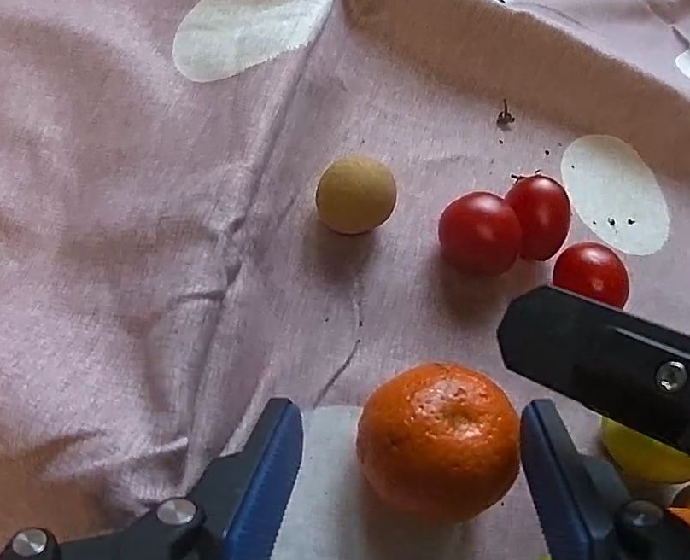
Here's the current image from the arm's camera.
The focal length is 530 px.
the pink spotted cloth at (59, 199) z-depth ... 6.1in
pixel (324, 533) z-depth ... 5.1in
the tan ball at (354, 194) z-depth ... 6.4in
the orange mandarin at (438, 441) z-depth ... 4.5in
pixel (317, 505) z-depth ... 5.2in
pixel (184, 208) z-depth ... 5.3in
